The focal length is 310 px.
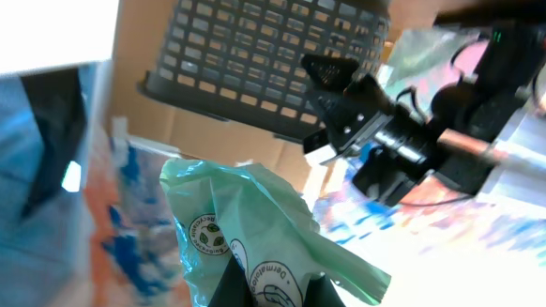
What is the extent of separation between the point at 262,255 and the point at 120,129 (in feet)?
3.504

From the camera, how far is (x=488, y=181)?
40.0 centimetres

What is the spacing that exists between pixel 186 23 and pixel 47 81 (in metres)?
0.552

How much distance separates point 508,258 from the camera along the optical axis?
117.1 centimetres

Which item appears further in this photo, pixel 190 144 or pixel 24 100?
pixel 190 144

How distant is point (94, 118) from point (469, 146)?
40.85 inches

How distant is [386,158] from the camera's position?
0.414m

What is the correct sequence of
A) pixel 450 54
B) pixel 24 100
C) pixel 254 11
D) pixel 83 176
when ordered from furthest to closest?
pixel 83 176
pixel 450 54
pixel 24 100
pixel 254 11

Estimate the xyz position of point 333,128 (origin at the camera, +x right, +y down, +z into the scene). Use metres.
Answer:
(0.068, -0.029, 0.348)

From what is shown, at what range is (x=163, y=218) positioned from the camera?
113.9 centimetres

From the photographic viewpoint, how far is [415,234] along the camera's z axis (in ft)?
3.754

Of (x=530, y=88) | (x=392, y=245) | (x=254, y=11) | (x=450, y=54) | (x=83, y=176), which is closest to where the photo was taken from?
(x=530, y=88)

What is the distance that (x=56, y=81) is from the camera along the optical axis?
81.6 centimetres

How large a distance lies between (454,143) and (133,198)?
3.430 feet

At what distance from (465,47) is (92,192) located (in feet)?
3.857

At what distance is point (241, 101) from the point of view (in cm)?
50.3

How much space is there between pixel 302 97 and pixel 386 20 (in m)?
0.180

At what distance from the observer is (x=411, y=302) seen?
1.238 meters

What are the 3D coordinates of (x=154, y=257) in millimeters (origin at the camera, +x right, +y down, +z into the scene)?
(-474, 416, 1198)

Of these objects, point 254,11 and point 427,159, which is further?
point 254,11

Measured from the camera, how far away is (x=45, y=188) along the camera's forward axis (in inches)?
35.80

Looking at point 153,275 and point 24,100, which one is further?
point 153,275

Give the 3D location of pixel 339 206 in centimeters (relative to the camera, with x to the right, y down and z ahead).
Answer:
(24.1, 19.2, 111.6)
